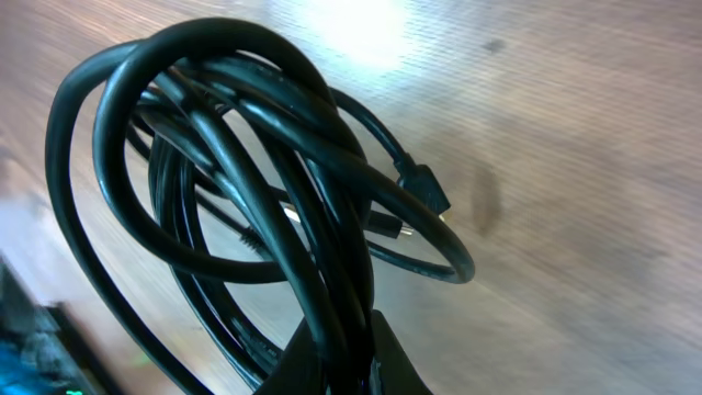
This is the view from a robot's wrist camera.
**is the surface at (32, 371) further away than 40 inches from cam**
no

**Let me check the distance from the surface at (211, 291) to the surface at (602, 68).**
Looks like 6.6 inches.

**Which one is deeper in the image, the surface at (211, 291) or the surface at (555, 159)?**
The surface at (555, 159) is further.

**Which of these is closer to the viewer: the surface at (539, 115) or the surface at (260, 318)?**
The surface at (539, 115), by the look of it.

